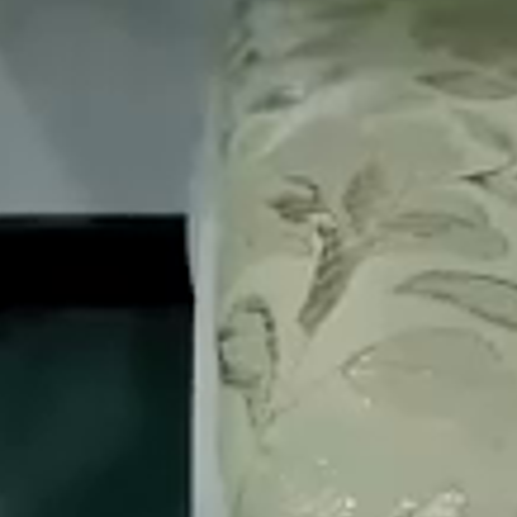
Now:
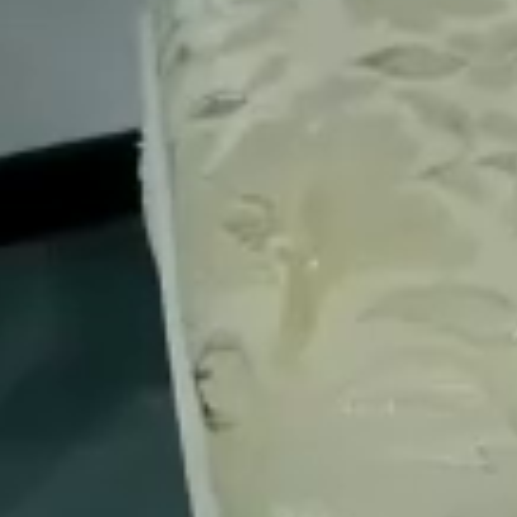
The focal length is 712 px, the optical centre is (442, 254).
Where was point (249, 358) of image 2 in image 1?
moved
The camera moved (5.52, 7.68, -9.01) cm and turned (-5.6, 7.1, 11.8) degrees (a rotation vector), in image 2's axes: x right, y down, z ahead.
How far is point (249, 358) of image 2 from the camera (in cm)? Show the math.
In image 1: it moved, so can't triangulate
Depth: about 10.1 cm
